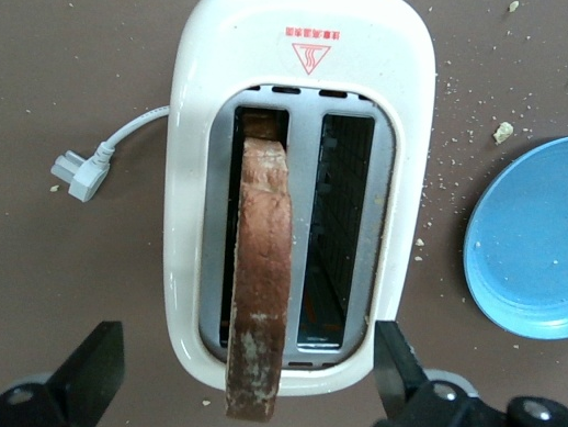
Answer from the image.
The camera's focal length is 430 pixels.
The gap from the gripper tips to the blue plate near (544,236) is around 35.0 cm.
